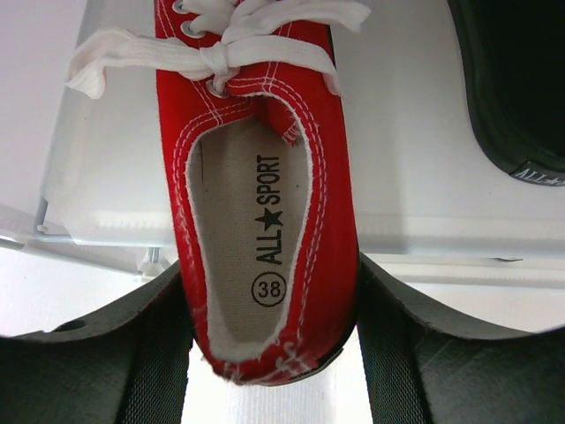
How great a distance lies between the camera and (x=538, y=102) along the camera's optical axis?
14.3cm

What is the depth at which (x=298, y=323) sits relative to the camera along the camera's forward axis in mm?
93

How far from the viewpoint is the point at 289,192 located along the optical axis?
4.49 inches

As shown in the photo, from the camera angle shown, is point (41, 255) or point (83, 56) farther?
point (41, 255)

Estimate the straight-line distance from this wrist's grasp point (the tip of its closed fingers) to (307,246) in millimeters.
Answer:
53

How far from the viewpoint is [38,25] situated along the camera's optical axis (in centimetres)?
38.4

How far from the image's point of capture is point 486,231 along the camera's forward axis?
159 millimetres

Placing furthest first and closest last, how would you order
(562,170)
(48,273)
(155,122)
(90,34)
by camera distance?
(48,273)
(90,34)
(155,122)
(562,170)

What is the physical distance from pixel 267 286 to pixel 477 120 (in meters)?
0.135

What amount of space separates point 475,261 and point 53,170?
1.023 feet

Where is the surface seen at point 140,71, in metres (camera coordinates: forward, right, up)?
(0.189, -0.077, 0.078)

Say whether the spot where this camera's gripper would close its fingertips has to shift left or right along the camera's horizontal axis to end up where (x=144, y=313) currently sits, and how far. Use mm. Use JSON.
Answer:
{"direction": "left", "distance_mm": 31}

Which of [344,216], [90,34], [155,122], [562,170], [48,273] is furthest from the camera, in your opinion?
[48,273]

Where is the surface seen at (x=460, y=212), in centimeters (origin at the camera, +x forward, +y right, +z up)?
(16.2, 8.5, 0.0)

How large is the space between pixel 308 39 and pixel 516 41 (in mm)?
103

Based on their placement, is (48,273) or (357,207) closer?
(357,207)

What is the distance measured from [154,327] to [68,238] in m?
0.111

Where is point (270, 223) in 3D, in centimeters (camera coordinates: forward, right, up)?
(11.2, -0.3, -0.3)

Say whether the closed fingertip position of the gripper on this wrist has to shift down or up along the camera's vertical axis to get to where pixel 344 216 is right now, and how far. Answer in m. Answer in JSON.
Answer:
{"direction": "up", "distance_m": 0.020}

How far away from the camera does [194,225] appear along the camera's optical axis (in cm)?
10.1

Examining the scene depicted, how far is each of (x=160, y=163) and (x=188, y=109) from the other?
0.235ft

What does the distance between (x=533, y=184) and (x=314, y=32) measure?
0.418 feet

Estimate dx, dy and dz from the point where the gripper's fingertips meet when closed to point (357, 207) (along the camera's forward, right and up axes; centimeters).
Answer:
(1.2, 3.8, 2.3)

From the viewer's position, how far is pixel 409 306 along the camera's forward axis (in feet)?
0.270

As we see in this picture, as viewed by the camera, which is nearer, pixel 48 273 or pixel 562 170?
pixel 562 170

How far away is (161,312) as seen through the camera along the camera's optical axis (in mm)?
92

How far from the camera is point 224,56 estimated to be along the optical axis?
0.104 metres
